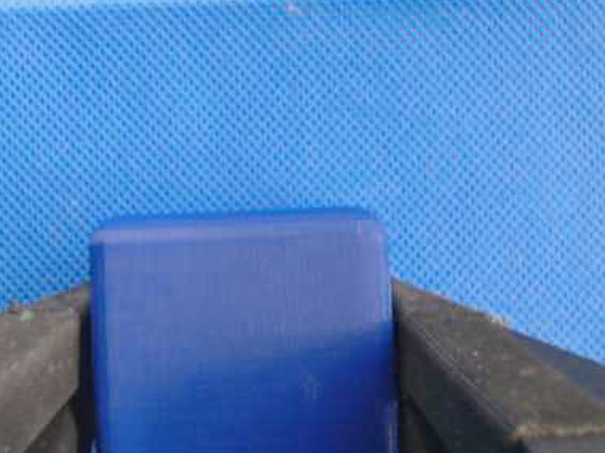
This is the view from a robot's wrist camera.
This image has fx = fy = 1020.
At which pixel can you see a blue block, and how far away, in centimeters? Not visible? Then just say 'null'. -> x=241, y=356, 13.7cm
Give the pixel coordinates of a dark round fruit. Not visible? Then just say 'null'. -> null
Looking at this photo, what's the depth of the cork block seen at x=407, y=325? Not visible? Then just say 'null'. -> null
